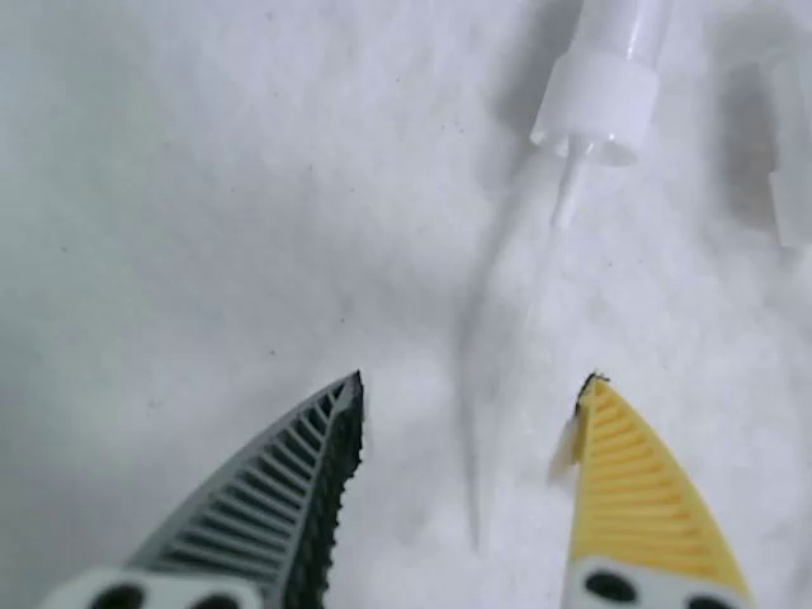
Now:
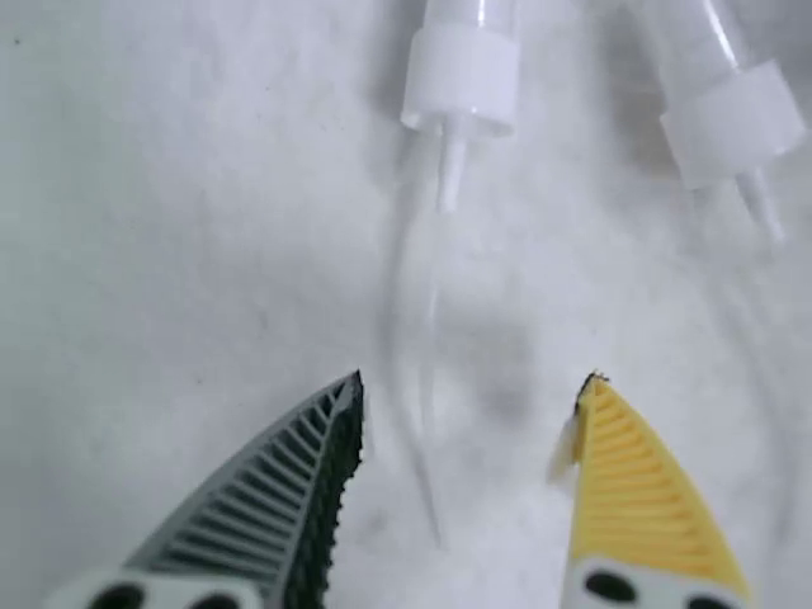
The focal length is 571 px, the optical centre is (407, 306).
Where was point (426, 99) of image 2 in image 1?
[561, 119]
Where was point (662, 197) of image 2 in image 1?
[756, 249]
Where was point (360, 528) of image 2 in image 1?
[405, 517]
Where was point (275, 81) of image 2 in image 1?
[406, 77]
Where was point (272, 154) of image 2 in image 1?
[388, 145]
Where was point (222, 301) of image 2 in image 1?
[313, 277]
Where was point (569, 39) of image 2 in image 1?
[695, 85]
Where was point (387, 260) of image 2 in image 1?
[480, 265]
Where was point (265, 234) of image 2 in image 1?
[367, 220]
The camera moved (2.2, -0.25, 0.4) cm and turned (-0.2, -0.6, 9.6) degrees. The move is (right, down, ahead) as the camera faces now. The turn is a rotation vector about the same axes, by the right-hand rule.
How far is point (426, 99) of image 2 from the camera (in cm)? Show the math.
Same point in image 1: (561, 119)
Lens distortion: small
Corrected for the turn = (561, 119) rotated by (0.2, 0.6, -9.6) degrees = (534, 93)
Disparity in x = 534 - 426 = 108 px
Pixels from centre = 534 - 407 = 127 px
Depth = (focal length · move right - pixels from centre · move ahead) / disparity = (571 · 2.2 - 127 · 0.4) / 108 = (1256.2 - 50.8) / 108 = 1205.4 / 108 = 11.2 cm
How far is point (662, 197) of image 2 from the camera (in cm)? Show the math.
Same point in image 1: (756, 249)
Lens distortion: small
Corrected for the turn = (756, 249) rotated by (0.2, 0.6, -9.6) degrees = (750, 188)
Disparity in x = 750 - 662 = 88 px
Pixels from centre = 750 - 407 = 343 px
Depth = (focal length · move right - pixels from centre · move ahead) / disparity = (571 · 2.2 - 343 · 0.4) / 88 = (1256.2 - 137.2) / 88 = 1119 / 88 = 12.7 cm
